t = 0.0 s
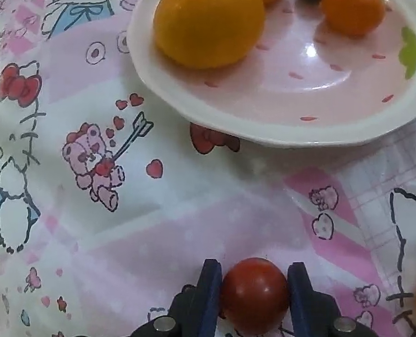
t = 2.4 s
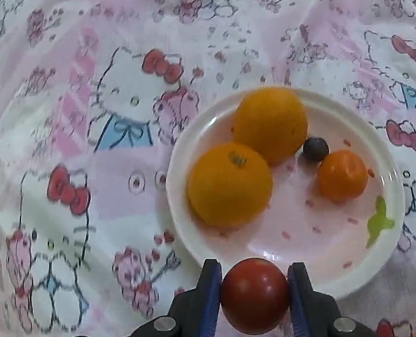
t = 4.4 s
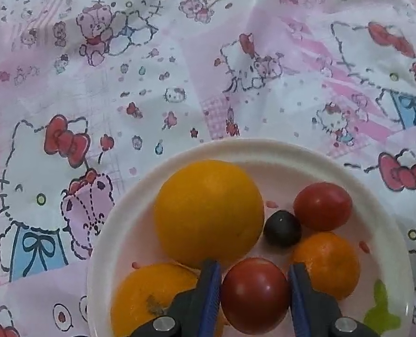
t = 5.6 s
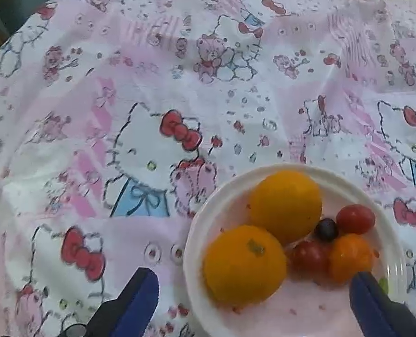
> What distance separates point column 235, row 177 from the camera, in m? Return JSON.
{"value_m": 0.260}
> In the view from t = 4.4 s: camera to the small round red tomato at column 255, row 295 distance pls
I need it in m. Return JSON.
{"value_m": 0.098}
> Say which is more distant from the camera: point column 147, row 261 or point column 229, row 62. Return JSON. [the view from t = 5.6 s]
{"value": "point column 229, row 62"}
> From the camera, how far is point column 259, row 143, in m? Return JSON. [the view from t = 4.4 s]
{"value_m": 0.187}
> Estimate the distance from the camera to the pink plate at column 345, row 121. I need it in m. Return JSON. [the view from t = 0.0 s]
{"value_m": 0.130}
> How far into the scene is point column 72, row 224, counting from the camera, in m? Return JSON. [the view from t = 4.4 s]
{"value_m": 0.184}
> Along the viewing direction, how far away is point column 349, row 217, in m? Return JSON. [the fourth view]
{"value_m": 0.233}
